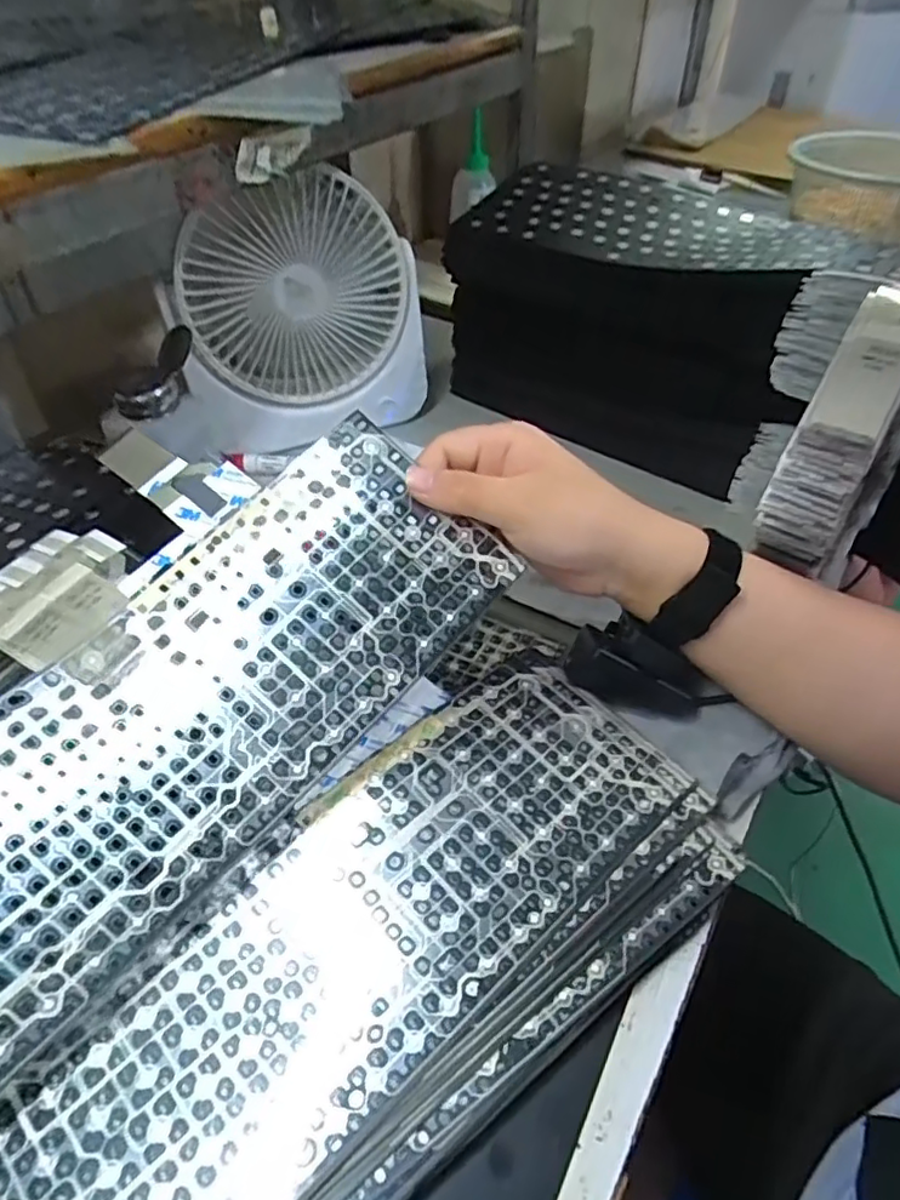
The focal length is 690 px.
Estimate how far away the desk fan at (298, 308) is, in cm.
52.6
